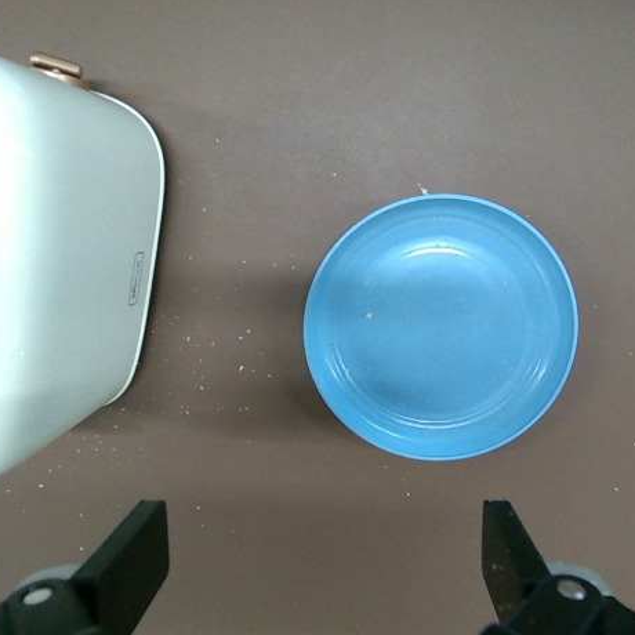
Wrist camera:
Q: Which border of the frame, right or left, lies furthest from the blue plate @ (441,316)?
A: Left.
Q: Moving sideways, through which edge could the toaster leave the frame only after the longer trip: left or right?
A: Right.
